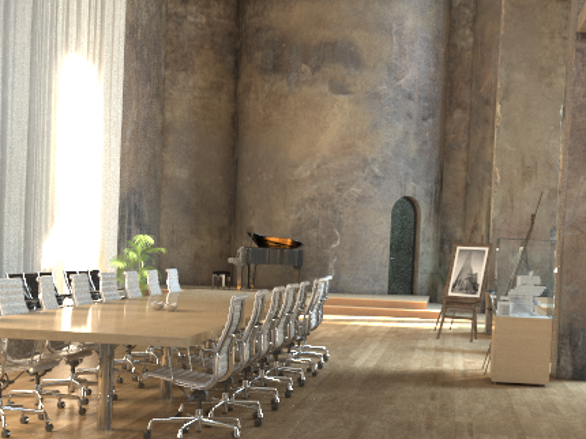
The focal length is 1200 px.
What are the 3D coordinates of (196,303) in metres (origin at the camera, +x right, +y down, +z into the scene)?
(-0.94, 0.83, 11.79)

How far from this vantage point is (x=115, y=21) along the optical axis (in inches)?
911

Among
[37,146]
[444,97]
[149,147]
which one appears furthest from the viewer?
[444,97]

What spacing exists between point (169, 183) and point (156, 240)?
4.59 feet

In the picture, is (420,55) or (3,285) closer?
(3,285)

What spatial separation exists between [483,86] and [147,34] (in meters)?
7.78

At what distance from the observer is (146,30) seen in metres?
26.3

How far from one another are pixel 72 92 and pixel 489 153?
10754 mm

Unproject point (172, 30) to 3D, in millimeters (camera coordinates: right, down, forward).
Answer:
(-2745, -4285, 28042)

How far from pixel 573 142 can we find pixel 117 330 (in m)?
7.10

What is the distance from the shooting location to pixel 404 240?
2781 cm

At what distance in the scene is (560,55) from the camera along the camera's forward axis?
20219 millimetres

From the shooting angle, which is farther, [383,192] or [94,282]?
[383,192]

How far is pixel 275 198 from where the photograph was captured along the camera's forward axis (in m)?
27.6

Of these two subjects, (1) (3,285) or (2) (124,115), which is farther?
(2) (124,115)

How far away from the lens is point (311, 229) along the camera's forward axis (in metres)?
27.2

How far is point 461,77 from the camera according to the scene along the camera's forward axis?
28.8 metres

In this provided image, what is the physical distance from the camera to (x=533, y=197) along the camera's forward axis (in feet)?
66.3

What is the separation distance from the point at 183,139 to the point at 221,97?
151cm

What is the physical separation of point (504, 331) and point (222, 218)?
17.0m

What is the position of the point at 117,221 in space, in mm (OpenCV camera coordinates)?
(-3462, 59, 23970)

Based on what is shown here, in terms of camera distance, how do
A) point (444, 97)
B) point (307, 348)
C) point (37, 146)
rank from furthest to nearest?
point (444, 97) > point (37, 146) > point (307, 348)

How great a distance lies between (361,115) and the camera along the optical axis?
2720 cm
